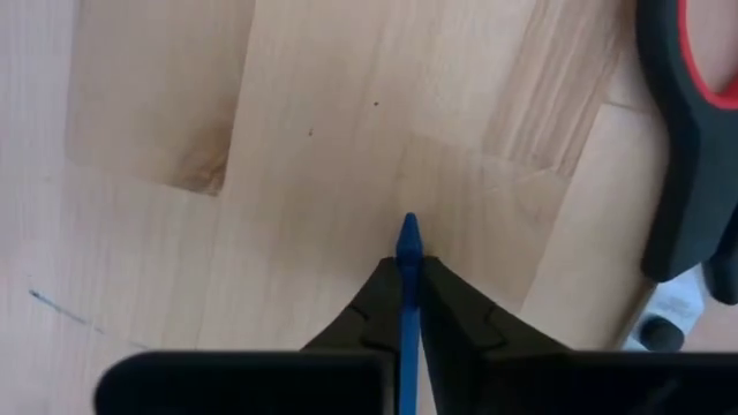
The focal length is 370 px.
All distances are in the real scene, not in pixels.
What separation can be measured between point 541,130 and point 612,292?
0.040 meters

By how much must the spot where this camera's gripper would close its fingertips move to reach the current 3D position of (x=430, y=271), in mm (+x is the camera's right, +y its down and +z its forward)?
(4, -4, -21)

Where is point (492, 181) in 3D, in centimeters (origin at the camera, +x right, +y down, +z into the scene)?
(2.6, -0.6, 7.9)

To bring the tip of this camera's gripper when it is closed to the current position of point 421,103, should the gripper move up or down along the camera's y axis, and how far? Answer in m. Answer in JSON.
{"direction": "up", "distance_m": 0.041}

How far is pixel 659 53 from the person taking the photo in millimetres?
71

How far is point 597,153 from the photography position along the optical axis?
76 mm

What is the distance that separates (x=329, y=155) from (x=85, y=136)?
5.0 cm

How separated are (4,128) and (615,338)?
0.147 metres

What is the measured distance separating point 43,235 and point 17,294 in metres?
0.023

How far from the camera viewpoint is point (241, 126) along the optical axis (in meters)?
0.080

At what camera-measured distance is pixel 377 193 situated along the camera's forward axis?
0.273ft

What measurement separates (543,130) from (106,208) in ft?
0.313

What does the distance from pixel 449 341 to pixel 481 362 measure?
1.5 cm

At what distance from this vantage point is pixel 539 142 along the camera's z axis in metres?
0.079

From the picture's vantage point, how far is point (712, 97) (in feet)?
0.232

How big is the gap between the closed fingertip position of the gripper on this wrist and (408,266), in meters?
0.027

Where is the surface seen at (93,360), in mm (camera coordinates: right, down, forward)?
(-70, 38, 93)

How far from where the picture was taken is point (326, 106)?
79mm

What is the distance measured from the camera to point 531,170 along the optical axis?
0.078m

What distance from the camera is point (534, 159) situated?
0.259 feet

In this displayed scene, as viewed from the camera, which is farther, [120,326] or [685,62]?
[120,326]

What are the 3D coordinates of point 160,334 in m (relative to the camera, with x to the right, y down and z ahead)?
(-0.051, 0.031, 0.091)

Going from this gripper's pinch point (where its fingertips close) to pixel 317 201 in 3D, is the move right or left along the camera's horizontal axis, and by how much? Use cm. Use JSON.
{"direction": "left", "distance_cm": 2.2}
